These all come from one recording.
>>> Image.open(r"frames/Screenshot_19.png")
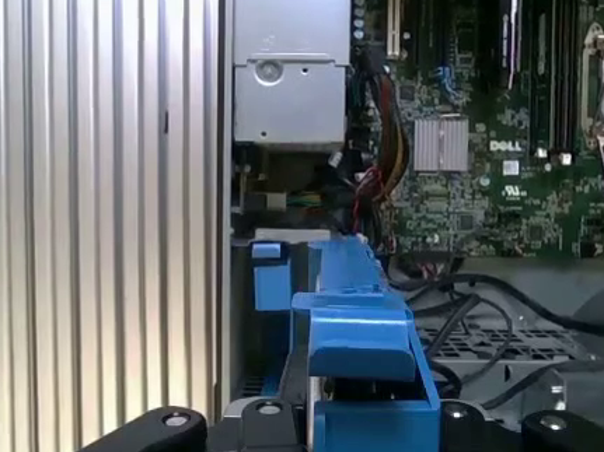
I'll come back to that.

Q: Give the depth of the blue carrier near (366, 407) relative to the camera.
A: ~10.4 cm
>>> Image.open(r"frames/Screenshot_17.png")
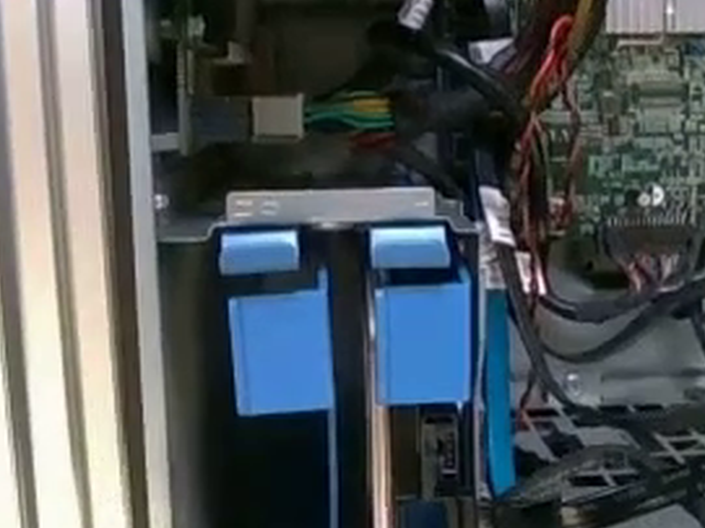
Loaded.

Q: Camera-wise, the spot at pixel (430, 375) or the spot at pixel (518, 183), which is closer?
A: the spot at pixel (430, 375)
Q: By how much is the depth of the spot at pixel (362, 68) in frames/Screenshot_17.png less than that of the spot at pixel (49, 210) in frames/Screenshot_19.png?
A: 12.7 cm
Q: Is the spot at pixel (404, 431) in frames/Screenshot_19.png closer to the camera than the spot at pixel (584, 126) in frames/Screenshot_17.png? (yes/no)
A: yes
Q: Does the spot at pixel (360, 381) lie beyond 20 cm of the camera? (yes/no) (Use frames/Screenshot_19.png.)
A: no
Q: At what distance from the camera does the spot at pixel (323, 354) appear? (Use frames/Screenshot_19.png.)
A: ~10.8 cm
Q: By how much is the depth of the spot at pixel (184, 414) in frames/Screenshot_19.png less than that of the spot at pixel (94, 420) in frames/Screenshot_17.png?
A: 26.5 cm
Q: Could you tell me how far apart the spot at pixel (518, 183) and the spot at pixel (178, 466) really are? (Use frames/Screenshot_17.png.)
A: ~13.8 cm
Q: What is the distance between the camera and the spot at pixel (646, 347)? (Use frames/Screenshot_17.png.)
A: ~37.9 cm
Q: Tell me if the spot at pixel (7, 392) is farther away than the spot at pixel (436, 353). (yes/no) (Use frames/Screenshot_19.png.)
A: yes
